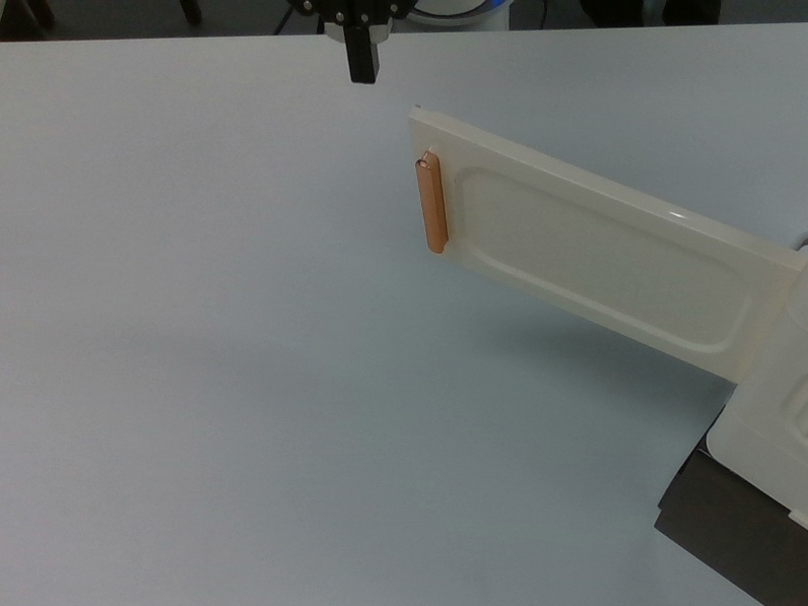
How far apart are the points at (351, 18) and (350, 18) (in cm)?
0.1
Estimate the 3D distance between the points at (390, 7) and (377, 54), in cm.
3.5
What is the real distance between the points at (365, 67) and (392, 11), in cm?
4.3
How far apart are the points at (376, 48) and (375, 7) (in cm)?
2.8
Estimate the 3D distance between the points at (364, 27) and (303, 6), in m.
0.04
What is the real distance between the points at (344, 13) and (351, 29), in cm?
1.1
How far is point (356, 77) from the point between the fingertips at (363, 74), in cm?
1.2
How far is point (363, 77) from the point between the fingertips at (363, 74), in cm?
1.2
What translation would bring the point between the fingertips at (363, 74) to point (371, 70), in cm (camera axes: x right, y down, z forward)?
0.6, 0.1, -1.0
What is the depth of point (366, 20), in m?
0.53
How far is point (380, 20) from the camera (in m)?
0.54
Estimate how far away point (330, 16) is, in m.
0.53
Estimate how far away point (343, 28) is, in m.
0.54
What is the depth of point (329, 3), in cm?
52.4
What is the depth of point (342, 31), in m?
0.54
